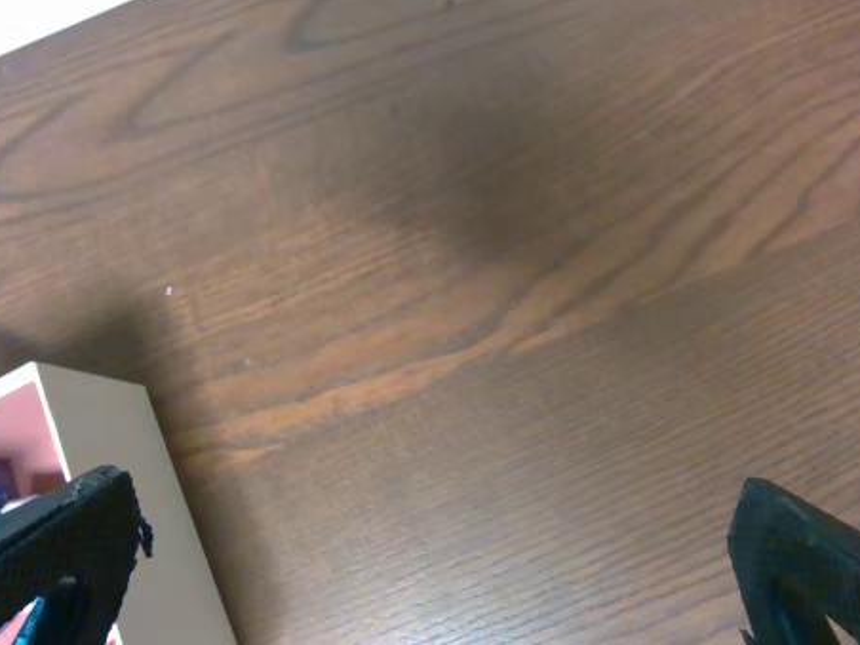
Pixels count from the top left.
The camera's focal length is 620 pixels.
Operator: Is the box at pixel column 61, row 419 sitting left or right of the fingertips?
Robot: left
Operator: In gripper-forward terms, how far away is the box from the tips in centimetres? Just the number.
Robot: 16.0
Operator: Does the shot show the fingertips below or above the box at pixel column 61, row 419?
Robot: below
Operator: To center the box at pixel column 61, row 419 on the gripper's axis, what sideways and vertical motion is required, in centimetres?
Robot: 16.8 left, 9.5 down
